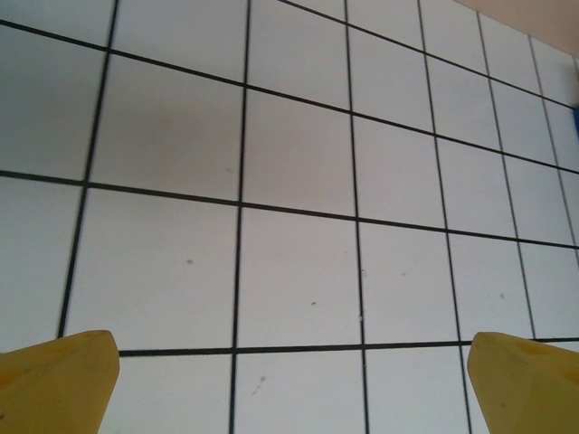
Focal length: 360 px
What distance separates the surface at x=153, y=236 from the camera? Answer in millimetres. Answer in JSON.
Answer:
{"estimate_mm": 229}
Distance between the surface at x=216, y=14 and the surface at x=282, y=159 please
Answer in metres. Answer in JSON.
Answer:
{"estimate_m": 0.133}
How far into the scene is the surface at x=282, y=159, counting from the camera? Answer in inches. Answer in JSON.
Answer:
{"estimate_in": 11.1}
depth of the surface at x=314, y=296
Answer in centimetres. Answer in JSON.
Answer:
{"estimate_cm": 26.3}
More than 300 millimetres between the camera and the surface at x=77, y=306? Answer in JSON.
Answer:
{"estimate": false}
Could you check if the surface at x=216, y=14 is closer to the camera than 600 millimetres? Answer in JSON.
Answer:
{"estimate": true}
